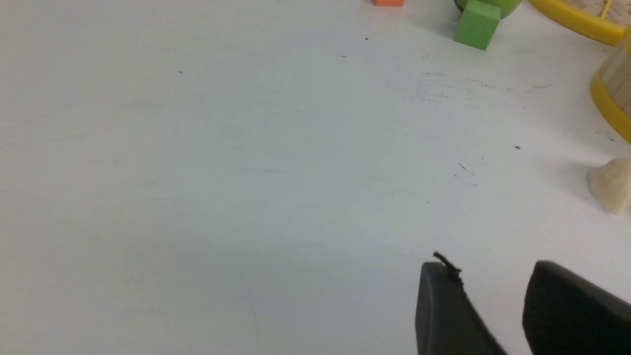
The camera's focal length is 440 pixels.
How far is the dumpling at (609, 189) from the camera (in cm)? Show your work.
Actual span ≈ 3.8 cm
Edge pixels: (609, 161), (609, 213)
Apparent span = 213 - 161 = 52 px
Depth = focal length × actual span / apparent span = 440 × 3.8 / 52 = 32.2 cm
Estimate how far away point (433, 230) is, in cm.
27.1
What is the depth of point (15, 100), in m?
0.285
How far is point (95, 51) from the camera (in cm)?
33.8
